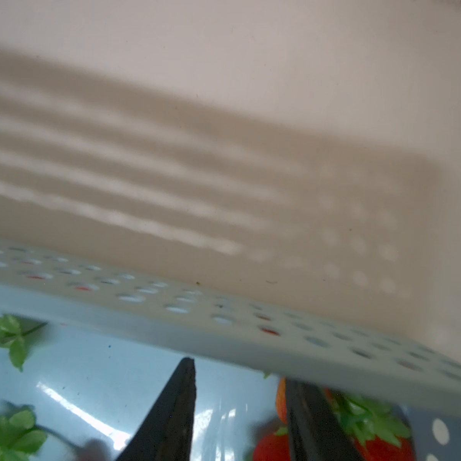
Horizontally, the berry located at <272, 447> is offset from the gripper to the right.
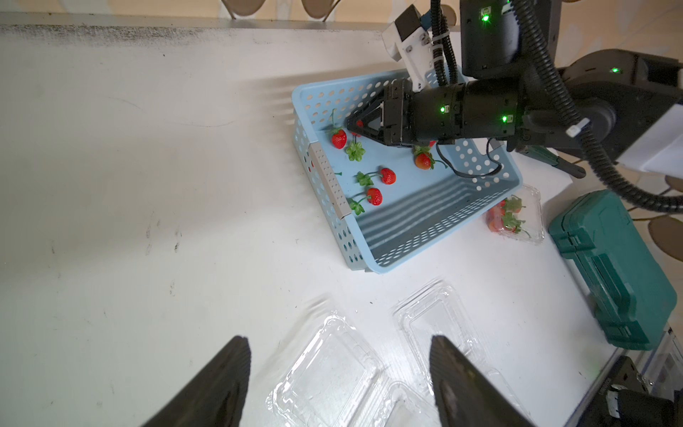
Horizontally, the light blue perforated basket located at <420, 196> is offset from the gripper to the right.
